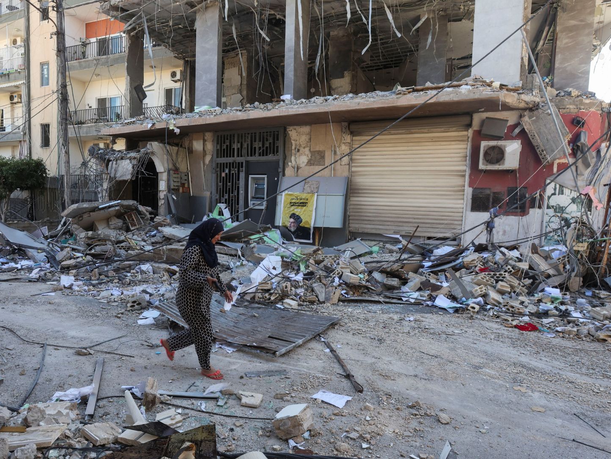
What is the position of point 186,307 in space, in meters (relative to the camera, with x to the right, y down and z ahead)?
(-1.08, 0.70, 3.68)

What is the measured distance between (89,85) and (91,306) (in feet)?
66.4

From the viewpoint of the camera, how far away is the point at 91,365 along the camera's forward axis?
379 centimetres

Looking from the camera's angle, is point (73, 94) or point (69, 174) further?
point (73, 94)

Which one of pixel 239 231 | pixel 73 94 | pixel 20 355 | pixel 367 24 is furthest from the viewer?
pixel 73 94

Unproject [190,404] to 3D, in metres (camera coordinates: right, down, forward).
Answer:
(-0.90, 1.36, 3.16)

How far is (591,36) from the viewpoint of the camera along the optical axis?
1140cm

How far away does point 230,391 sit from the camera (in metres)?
3.35

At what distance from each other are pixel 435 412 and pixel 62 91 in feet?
46.5

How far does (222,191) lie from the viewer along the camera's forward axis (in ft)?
41.9

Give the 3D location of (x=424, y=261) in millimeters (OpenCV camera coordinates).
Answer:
(2318, 621, 8363)

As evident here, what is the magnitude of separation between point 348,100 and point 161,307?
6.59 m

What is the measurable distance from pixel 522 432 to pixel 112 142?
1485 centimetres

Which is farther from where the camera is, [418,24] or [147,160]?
[147,160]

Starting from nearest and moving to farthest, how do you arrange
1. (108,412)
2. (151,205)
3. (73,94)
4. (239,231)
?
(108,412)
(239,231)
(151,205)
(73,94)

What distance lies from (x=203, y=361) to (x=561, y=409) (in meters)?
2.96

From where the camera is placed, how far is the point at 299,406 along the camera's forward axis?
2.96m

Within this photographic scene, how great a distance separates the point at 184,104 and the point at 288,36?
23.9ft

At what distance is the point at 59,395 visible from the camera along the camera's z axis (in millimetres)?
3112

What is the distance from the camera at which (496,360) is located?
14.8 ft

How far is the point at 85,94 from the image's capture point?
72.3 feet

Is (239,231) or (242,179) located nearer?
(239,231)

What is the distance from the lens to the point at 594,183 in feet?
24.4
